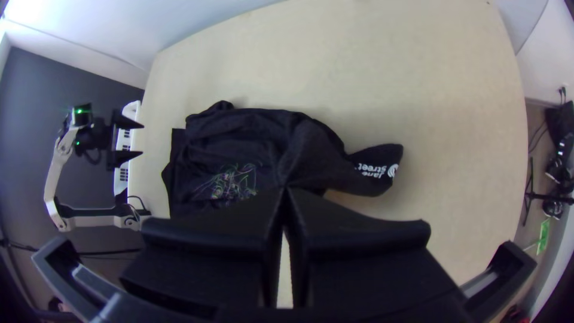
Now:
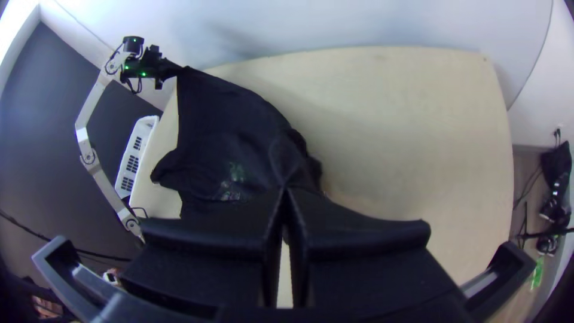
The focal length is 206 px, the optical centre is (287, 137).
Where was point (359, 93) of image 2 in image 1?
[342, 46]
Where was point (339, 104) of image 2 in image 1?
[320, 62]
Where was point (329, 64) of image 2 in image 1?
[305, 16]
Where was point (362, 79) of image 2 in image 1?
[345, 29]
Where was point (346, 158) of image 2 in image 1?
[332, 127]
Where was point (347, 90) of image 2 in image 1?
[327, 43]
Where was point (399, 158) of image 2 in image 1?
[397, 125]
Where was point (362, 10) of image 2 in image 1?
out of view
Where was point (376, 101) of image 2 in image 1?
[364, 54]
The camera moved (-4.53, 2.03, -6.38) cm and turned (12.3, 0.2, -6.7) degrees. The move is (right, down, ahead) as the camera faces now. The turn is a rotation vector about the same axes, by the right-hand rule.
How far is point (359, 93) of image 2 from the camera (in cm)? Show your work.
In image 1: (342, 46)
Lens distortion: too large to triangulate
Estimated depth ≈ 42.3 cm
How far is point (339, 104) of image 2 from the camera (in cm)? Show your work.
In image 1: (320, 62)
Lens distortion: small
With the camera's turn undone = (320, 62) rotated by (-12.3, -0.2, 6.7) degrees = (323, 113)
Shift in x = 323 − 339 = -16 px
Pixels from centre = 323 − 287 = 36 px
Depth = (focal length × move right − pixels from centre × move ahead) / shift = (206 × (-4.53) − 36 × (-6.38)) / (-16) = (-933.18 − (-229.68)) / (-16) = -703.5 / (-16) = 44.0 cm
